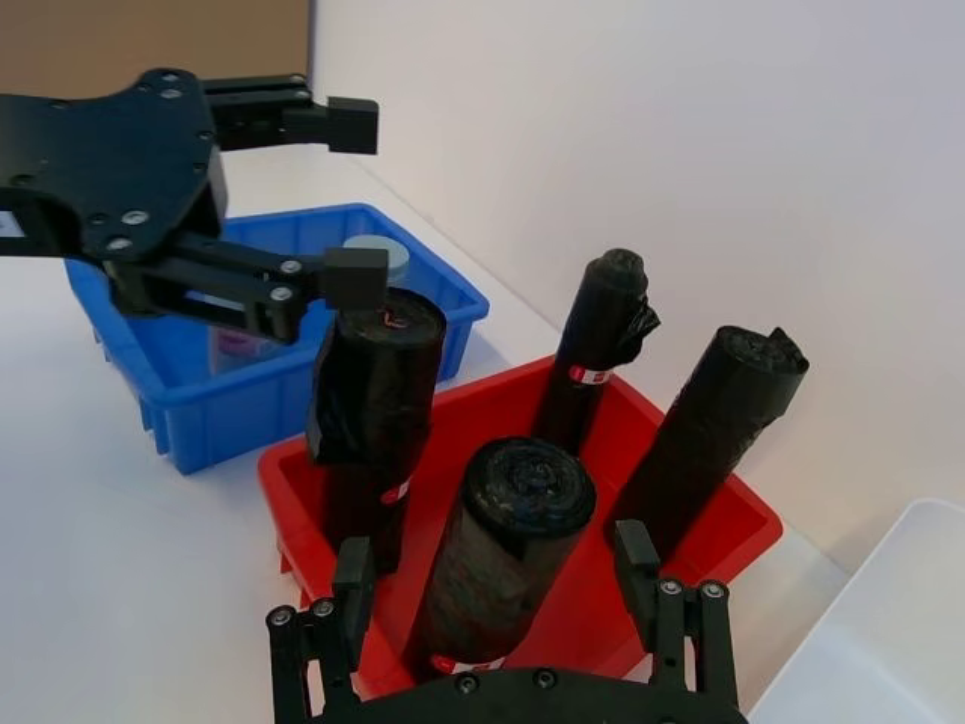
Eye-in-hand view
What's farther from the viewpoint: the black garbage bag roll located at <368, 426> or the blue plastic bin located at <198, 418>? blue plastic bin
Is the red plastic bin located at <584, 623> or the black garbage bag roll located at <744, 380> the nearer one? black garbage bag roll
